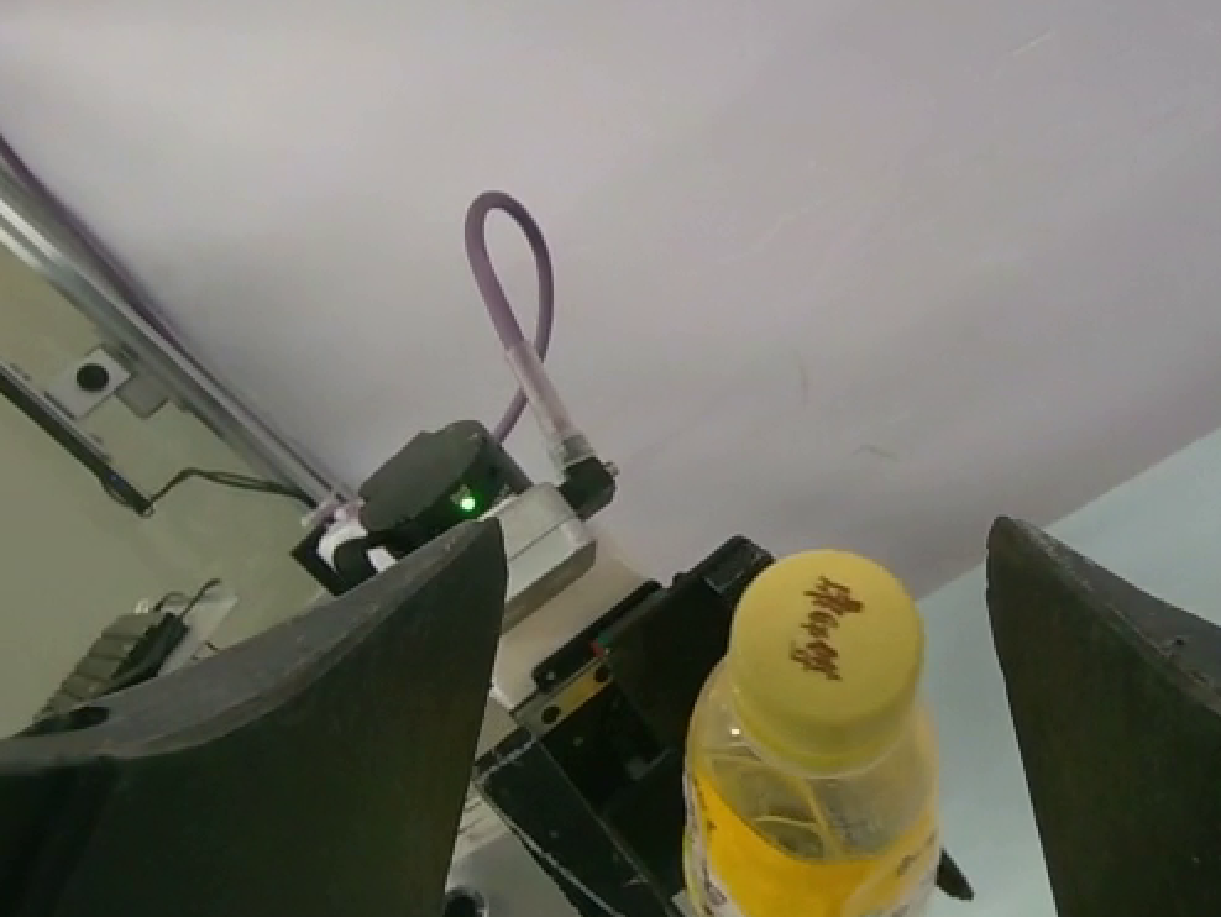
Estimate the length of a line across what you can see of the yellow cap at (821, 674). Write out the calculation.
Real size ≈ 3.9 cm
Opposite edges: (802, 768), (846, 552)
Size in pixels = √((846 − 802)² + (768 − 552)²) = 220 px
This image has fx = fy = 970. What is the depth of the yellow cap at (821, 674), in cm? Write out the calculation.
Depth = focal length × real size / size in pixels = 970 × 3.9 / 220 = 17.2 cm
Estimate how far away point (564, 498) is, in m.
0.28
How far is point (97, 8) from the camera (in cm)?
69.9
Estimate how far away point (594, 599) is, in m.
0.31
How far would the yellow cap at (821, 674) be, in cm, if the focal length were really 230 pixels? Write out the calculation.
Depth = focal length × real size / size in pixels = 230 × 3.9 / 220 = 4.1 cm
